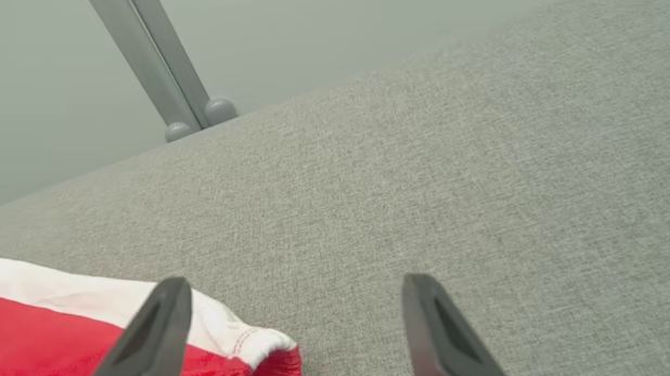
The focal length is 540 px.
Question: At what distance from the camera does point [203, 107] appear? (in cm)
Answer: 69.7 cm

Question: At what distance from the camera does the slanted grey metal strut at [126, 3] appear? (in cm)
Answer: 60.5 cm

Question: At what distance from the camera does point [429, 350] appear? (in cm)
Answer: 8.5 cm

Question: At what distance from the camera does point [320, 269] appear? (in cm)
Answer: 22.4 cm

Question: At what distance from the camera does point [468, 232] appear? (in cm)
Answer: 21.9 cm

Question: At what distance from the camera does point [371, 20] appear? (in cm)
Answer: 67.0 cm

